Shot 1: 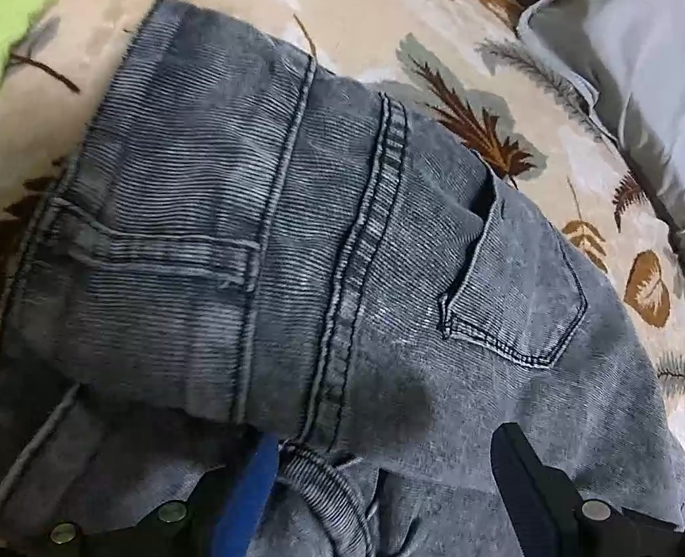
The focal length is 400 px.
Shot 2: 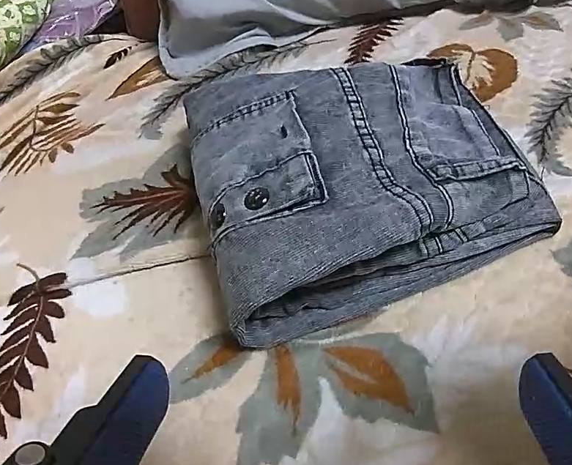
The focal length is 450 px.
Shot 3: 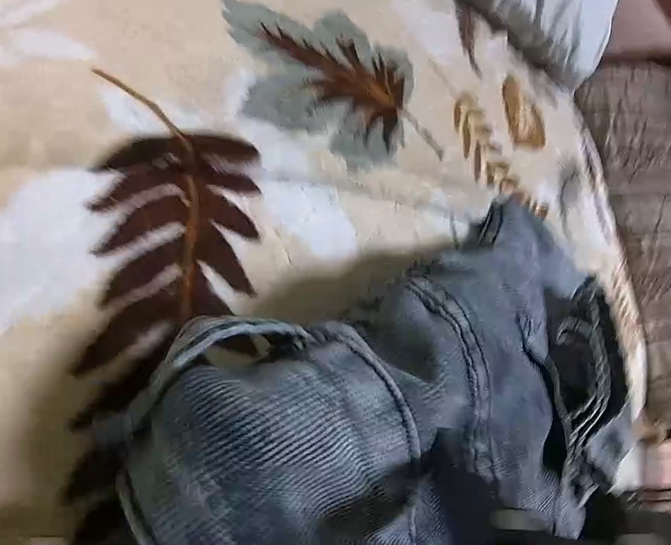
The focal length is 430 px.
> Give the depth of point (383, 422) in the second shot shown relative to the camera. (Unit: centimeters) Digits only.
21.4
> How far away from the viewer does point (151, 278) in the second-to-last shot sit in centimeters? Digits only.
30.5
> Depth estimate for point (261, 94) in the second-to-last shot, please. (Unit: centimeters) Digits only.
32.0
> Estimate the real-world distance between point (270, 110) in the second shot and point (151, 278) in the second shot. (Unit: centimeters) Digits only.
14.2
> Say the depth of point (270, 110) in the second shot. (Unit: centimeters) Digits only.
30.3
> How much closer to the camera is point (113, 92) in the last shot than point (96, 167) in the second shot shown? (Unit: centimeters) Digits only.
28.0
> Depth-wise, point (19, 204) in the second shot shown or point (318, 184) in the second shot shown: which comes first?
point (318, 184) in the second shot shown
